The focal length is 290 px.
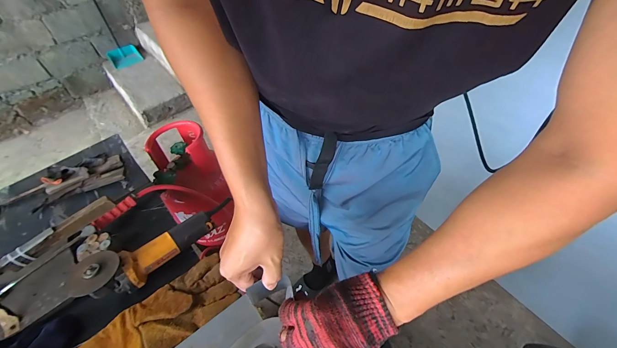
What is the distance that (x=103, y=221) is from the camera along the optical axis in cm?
71.1

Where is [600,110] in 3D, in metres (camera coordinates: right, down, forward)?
(0.203, -0.044, 0.200)

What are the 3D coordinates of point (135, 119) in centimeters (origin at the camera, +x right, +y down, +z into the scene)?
(-144.8, -45.8, 241.4)

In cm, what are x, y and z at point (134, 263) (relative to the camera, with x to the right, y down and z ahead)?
(-35.9, 18.3, 59.3)

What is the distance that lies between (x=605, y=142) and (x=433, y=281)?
0.595 ft

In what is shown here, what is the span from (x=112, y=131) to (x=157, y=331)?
7.638 ft

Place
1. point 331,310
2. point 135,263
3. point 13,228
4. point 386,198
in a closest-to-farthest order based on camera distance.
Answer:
1. point 331,310
2. point 386,198
3. point 135,263
4. point 13,228

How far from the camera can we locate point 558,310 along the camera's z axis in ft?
3.360

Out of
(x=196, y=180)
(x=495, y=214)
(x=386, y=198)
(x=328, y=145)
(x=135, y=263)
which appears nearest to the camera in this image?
(x=495, y=214)

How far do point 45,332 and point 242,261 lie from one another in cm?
51.5

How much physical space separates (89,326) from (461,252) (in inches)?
28.11

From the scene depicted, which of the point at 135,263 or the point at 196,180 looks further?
the point at 196,180

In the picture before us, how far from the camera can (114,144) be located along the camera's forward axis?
97.1cm

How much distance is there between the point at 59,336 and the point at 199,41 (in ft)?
2.082

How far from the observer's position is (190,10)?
27.8 cm

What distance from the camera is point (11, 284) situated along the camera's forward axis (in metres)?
0.618

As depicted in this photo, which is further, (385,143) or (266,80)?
(385,143)

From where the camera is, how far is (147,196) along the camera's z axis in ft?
2.742

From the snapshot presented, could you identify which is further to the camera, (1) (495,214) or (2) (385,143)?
(2) (385,143)

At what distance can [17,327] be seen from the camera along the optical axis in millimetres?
573

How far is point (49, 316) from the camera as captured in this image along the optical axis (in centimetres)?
58.5

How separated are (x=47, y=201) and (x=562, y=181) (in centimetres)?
111.6

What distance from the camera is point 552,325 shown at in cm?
100.3
